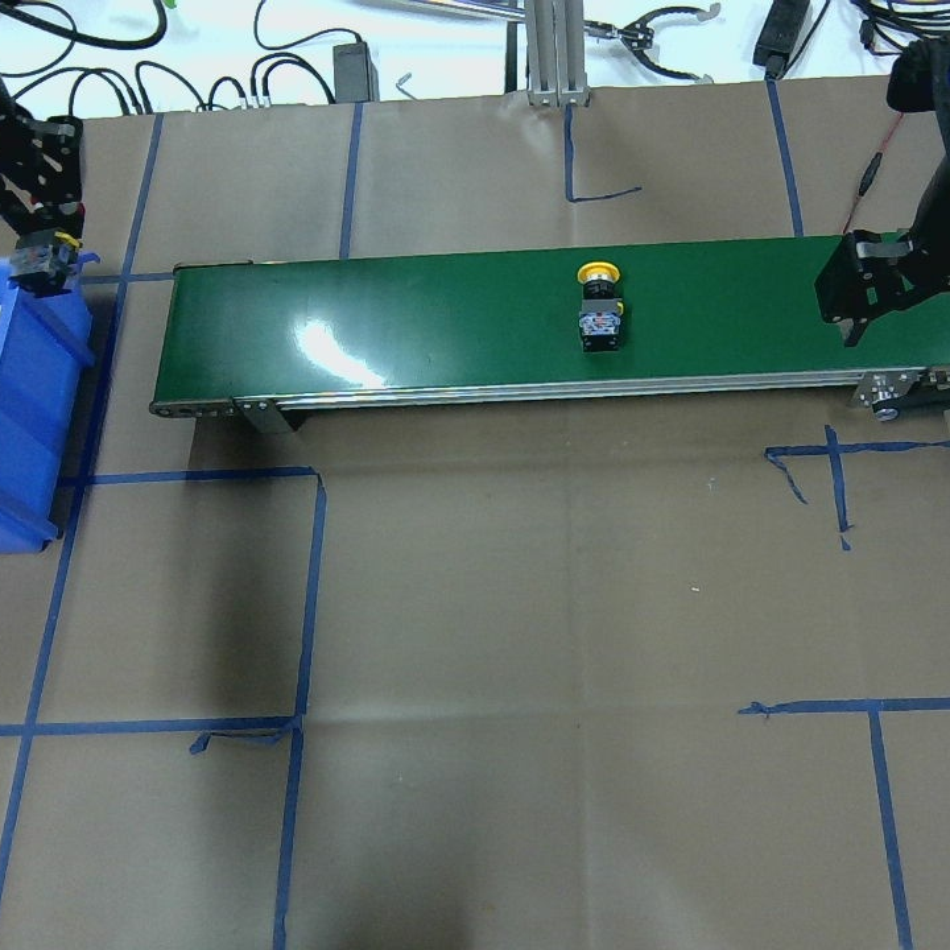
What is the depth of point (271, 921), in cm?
73.3
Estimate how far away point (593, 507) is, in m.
0.864
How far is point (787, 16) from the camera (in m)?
1.215
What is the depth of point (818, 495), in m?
0.861
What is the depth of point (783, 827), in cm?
74.3
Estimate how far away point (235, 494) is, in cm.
89.2
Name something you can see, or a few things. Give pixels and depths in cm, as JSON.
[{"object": "black power adapter", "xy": [783, 24], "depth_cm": 119.7}, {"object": "aluminium frame post", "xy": [556, 28], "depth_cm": 97.1}]
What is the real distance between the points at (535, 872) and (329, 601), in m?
0.296
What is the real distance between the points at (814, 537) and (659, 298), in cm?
26.5
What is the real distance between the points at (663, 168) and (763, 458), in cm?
37.1
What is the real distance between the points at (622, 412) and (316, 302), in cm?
31.7
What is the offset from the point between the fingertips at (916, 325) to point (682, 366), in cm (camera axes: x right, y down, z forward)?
-12.2, 0.0, 23.1
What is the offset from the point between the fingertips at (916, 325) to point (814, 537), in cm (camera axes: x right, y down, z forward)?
-0.2, 15.6, 23.1
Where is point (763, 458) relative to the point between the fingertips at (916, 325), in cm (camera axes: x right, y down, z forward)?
-4.0, 8.3, 26.7
